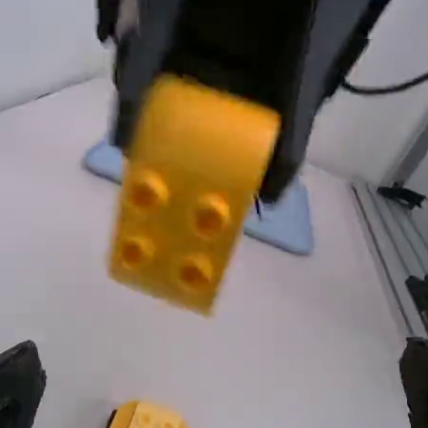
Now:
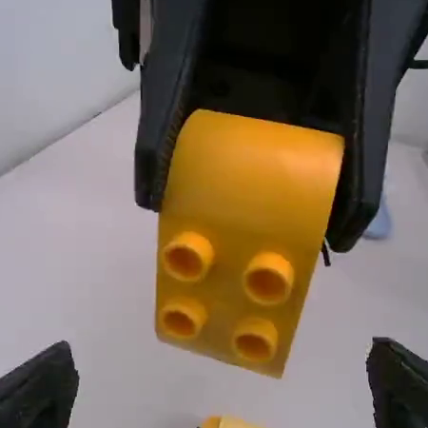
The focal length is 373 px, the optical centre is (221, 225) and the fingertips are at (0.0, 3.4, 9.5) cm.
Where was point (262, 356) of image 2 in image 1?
[197, 286]
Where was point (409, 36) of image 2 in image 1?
[343, 44]
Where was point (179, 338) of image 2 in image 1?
[130, 268]
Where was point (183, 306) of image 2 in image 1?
[138, 239]
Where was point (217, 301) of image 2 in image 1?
[166, 235]
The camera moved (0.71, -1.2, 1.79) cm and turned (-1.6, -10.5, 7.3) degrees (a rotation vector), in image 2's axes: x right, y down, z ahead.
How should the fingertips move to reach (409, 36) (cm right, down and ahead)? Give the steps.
Match in image 1: (343, 44)
Lens distortion: too large to triangulate
Depth by eye ≈ 7.5 cm
Right of the camera = (x - centre x) × depth / focal length = (409 - 221) × 7.5 / 373 = 3.8 cm
Down from the camera = (y - centre y) × depth / focal length = (36 - 225) × 7.5 / 373 = -3.8 cm
From the fingertips = (right, down, depth) - fingertips = (3.8, -3.8, 7.5) - (0.0, 3.4, 9.5) = (3.8, -7.2, -2.0) cm
Between the fingers? no
